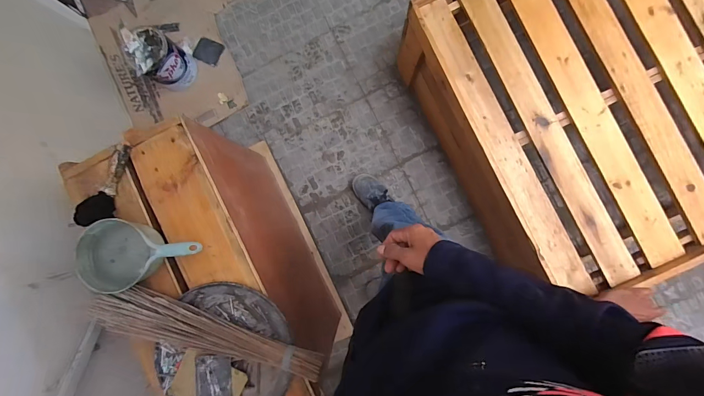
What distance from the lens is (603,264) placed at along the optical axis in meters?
0.909

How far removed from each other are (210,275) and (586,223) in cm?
94.0

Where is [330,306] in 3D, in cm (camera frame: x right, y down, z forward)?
(-7.5, 37.4, 120.0)

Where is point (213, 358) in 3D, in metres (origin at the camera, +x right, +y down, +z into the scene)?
(-0.275, 0.319, 0.689)

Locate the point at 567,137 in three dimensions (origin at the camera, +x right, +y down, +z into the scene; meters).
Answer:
(0.573, -0.160, 0.924)

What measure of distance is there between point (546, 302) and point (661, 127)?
85.9 centimetres

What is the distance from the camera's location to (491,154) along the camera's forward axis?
0.920 m

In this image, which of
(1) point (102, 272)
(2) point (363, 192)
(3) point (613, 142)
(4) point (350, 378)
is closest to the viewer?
(4) point (350, 378)

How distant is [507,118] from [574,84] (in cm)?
19.1

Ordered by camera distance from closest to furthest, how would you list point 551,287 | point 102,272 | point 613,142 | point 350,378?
point 551,287 < point 350,378 < point 102,272 < point 613,142

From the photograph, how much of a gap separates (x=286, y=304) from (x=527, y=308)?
0.557 meters

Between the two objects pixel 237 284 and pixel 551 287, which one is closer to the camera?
pixel 551 287

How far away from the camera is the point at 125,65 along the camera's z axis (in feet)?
4.537

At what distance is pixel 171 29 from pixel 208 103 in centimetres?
32.7

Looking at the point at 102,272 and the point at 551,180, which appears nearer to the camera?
the point at 102,272

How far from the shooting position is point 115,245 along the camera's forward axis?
71.2cm

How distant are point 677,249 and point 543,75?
0.567 metres

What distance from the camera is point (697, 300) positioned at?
1231 millimetres

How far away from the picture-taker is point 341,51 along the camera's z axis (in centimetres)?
134.3

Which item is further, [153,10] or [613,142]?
[153,10]

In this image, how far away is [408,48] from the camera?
3.645ft

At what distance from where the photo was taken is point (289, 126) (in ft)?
4.480

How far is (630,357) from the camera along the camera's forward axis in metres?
0.292
